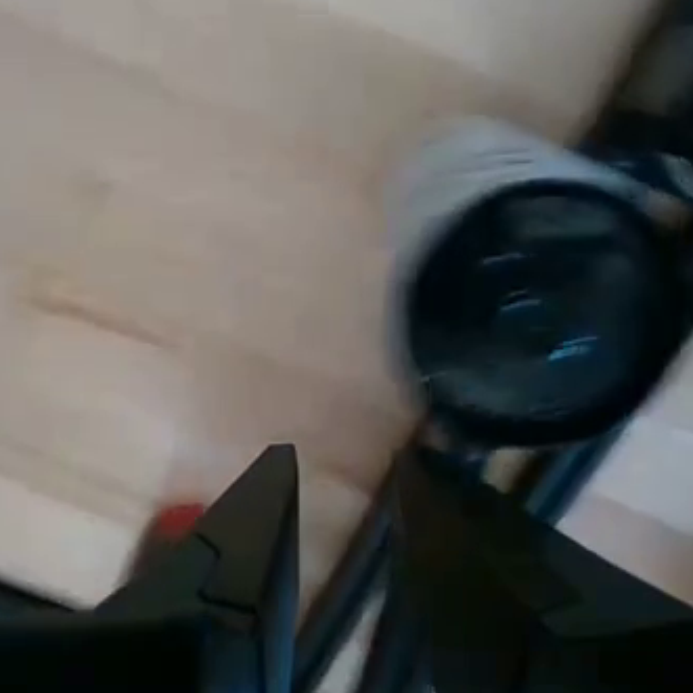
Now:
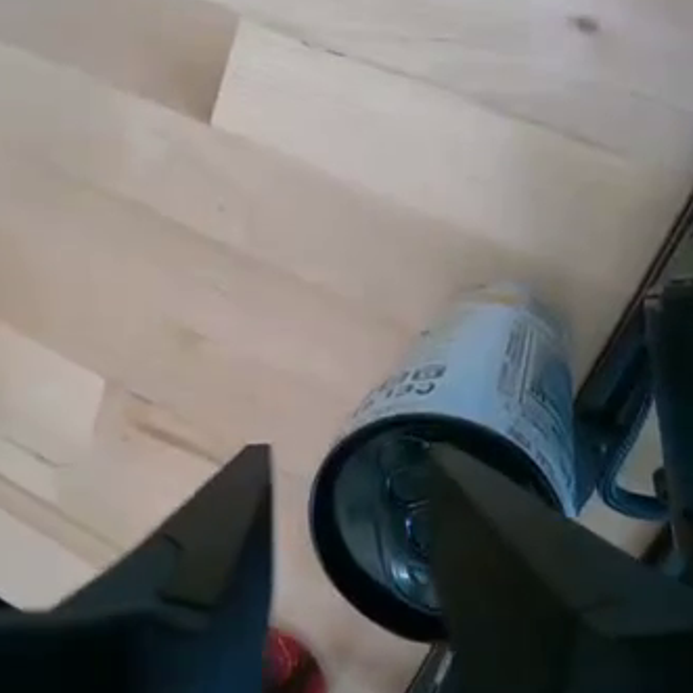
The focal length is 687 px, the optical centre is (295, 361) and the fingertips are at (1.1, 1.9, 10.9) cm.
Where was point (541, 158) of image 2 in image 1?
out of view
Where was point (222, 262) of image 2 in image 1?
[126, 90]
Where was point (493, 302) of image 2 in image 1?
[477, 117]
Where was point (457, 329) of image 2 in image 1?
[460, 137]
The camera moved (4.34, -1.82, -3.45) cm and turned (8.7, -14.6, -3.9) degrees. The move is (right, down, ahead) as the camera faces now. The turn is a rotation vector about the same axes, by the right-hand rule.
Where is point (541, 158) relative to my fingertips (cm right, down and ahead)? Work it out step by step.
In image 1: out of view, so can't triangulate
Estimated depth ≈ 25.2 cm
Right of the camera = (x - centre x) * depth / focal length = (541 - 295) * 25.2 / 687 = 9.0 cm
Down from the camera = (y - centre y) * depth / focal length = (158 - 361) * 25.2 / 687 = -7.4 cm
Offset = (right, down, depth) - fingertips = (9.0, -7.4, 25.2) - (1.1, 1.9, 10.9) = (7.9, -9.3, 14.3) cm
Between the fingers? no
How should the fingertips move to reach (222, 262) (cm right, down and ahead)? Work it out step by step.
In image 1: (126, 90)
Lens distortion: small
Without the rotation = (126, 90) rotated by (-8.7, 14.6, 3.9) degrees = (322, 206)
Parallax in x = 322 - 222 = 100 px
Pixels from centre = 322 - 295 = 27 px
Depth = (focal length * move right - pixels from centre * move ahead) / parallax = (687 * 4.34 - 27 * (-3.45)) / 100 = (2981.58 - (-93.15)) / 100 = 3074.73 / 100 = 30.7 cm
Right of the camera = (x - centre x) * depth / focal length = (222 - 295) * 30.7 / 687 = -3.3 cm
Down from the camera = (y - centre y) * depth / focal length = (262 - 361) * 30.7 / 687 = -4.4 cm
Offset = (right, down, depth) - fingertips = (-3.3, -4.4, 30.7) - (1.1, 1.9, 10.9) = (-4.4, -6.3, 19.8) cm
Between the fingers? no
